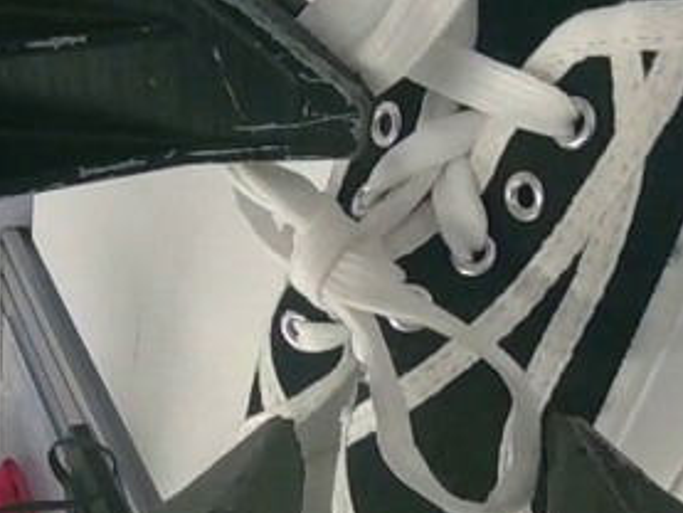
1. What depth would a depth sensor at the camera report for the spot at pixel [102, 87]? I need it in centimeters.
The range from the camera to the spot at pixel [102, 87] is 14.5cm.
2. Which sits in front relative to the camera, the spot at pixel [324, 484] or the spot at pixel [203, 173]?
Comparing how far the spot at pixel [324, 484] and the spot at pixel [203, 173] are from the camera, the nearer is the spot at pixel [324, 484].
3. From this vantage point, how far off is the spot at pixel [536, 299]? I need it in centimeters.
The spot at pixel [536, 299] sits 16.2cm from the camera.
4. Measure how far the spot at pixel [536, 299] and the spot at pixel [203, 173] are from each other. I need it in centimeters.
The spot at pixel [203, 173] lies at a distance from the spot at pixel [536, 299] of about 26.7cm.
